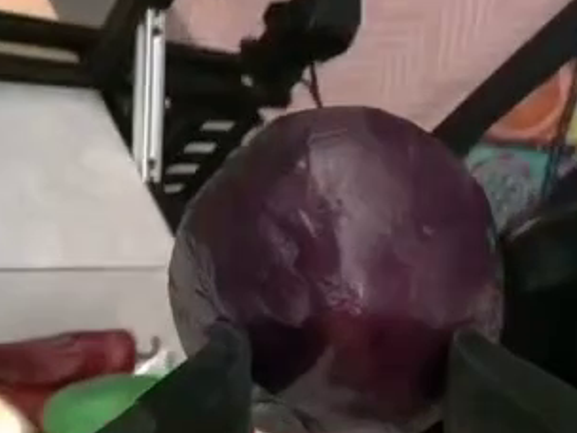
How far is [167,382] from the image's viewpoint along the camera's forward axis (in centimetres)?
8.1

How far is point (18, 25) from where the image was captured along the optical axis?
572 millimetres

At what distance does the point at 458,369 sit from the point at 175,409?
43mm

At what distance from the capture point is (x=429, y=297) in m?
0.102

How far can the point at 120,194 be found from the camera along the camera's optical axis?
1.798 feet

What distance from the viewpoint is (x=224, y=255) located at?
0.356 ft

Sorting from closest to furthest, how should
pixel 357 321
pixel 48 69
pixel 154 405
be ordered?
pixel 154 405
pixel 357 321
pixel 48 69

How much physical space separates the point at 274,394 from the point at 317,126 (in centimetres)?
4.7

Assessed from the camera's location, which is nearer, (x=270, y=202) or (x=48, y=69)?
(x=270, y=202)

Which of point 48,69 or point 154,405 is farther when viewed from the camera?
point 48,69

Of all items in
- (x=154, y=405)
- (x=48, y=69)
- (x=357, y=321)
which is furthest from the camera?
(x=48, y=69)

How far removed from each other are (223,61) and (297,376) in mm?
718

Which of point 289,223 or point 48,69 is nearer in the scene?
point 289,223

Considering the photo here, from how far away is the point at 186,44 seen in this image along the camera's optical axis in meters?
0.752

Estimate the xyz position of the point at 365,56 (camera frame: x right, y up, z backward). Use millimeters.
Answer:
(258, 534, -2093)

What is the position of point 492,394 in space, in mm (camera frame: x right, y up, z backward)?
(27, -23, -79)

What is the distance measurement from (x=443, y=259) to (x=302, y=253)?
0.080ft

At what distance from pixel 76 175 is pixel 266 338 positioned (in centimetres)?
46.6

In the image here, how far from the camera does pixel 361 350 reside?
3.88 inches

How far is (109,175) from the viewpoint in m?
0.553

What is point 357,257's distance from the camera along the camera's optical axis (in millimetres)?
100

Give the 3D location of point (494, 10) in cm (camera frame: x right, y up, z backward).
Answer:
(65.2, 64.9, -197.4)
